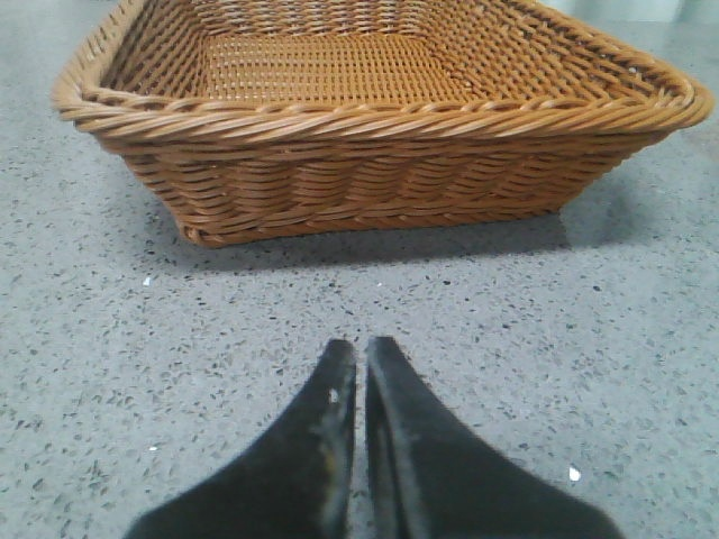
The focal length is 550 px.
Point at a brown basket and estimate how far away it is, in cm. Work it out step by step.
Pixel: (372, 125)
Edges: (74, 123), (697, 123)
Size in pixels = 697 - 74 = 623 px
True size ≈ 20.7 cm
Depth = focal length × true size / size in pixels = 550 × 20.7 / 623 = 18.3 cm
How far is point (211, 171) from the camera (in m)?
0.188
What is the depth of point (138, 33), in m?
0.266
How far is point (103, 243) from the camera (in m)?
0.221
